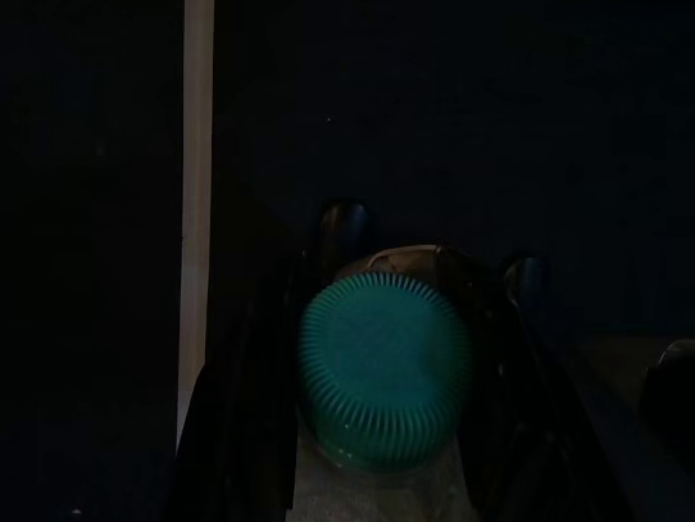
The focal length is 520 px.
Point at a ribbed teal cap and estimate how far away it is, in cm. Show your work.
Pixel: (384, 372)
Endpoints: (385, 273), (385, 471)
Apparent size = 471 - 273 = 198 px
Actual size ≈ 3.1 cm
Depth = focal length * actual size / apparent size = 520 * 3.1 / 198 = 8.1 cm
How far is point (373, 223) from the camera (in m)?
0.604
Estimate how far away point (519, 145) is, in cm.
62.6
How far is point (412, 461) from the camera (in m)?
0.080
